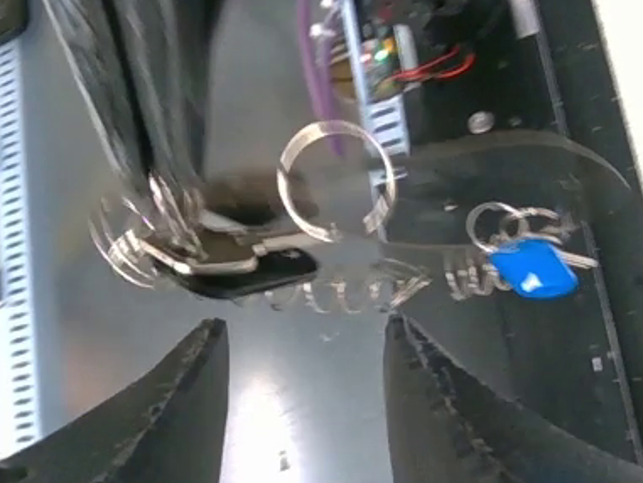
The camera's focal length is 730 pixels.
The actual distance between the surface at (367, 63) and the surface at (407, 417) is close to 43 centimeters.
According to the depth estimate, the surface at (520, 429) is 9 centimeters from the camera.
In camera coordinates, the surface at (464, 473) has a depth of 7 centimeters.
